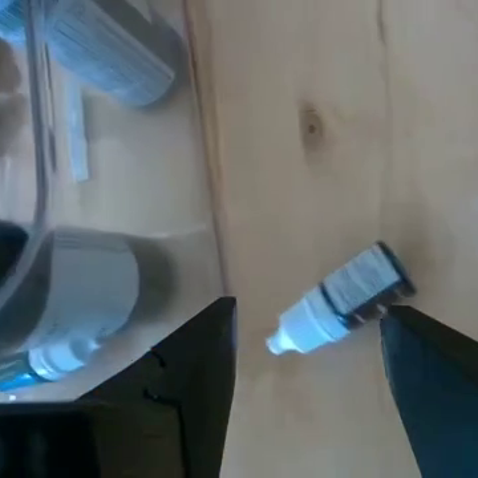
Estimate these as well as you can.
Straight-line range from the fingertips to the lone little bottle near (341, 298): 1.7cm.
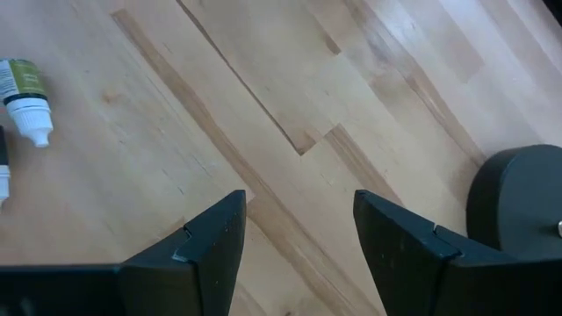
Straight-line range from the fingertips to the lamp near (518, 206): 22.0cm.
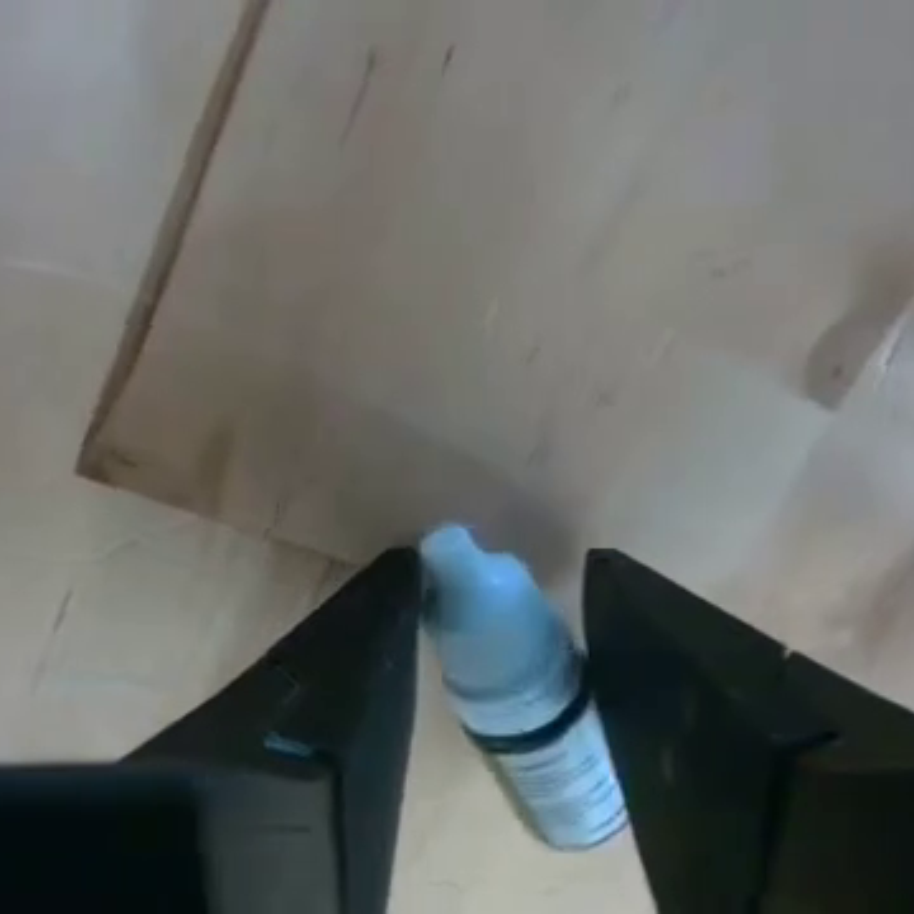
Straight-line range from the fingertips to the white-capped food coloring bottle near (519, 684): 1.3cm.
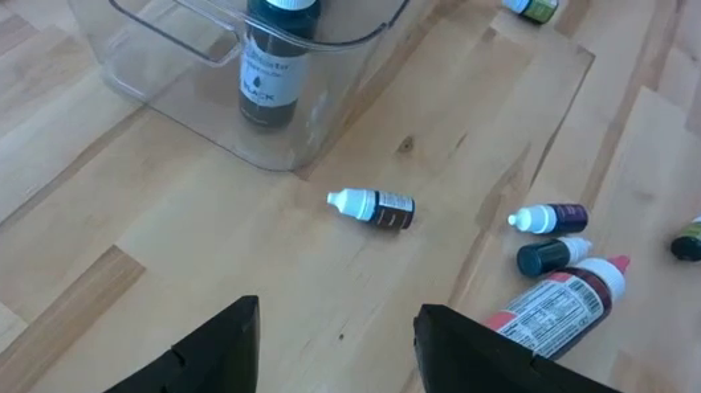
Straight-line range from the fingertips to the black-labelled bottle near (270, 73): 13.9cm.
